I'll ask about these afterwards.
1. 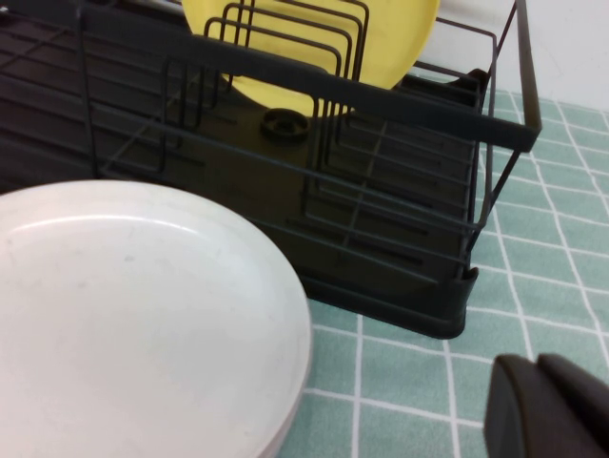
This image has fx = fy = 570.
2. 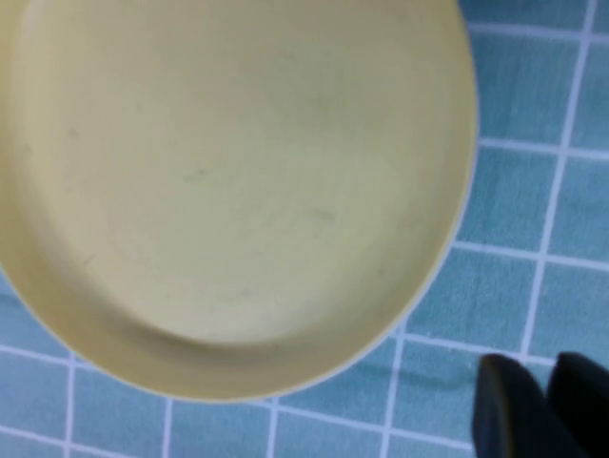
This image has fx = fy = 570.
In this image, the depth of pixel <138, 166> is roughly 261 millimeters.
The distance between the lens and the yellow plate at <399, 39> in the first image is 397 millimeters.
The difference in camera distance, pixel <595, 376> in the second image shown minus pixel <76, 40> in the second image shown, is -157 millimeters.
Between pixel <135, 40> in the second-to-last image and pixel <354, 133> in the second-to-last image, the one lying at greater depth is pixel <354, 133> in the second-to-last image.
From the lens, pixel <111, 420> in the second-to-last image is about 225 millimeters away.
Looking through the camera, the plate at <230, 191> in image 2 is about 255 millimeters away.
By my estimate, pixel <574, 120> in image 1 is 498 millimeters from the camera.
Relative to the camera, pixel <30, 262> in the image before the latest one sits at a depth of 274 millimeters.
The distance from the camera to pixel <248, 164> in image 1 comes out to 379 millimeters.
